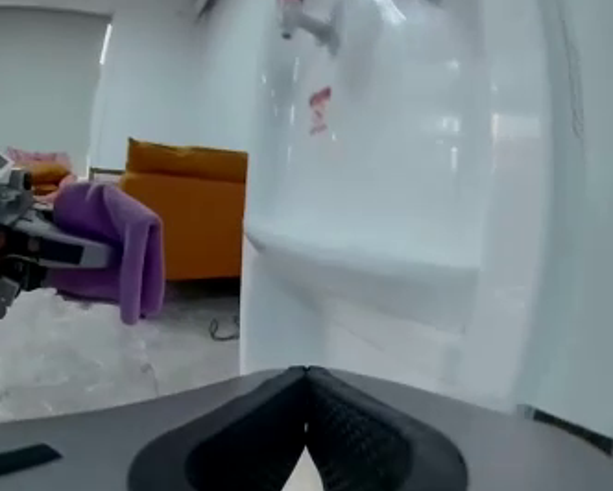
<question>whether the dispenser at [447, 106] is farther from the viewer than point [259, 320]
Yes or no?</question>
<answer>No.</answer>
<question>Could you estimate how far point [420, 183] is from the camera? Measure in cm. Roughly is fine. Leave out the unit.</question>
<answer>16</answer>
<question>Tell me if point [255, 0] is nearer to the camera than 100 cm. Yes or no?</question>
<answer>No.</answer>
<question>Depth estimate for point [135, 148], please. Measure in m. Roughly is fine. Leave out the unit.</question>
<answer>0.87</answer>
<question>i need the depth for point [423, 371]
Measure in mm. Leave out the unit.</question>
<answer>132</answer>
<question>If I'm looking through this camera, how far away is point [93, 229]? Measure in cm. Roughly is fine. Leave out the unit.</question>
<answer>23</answer>
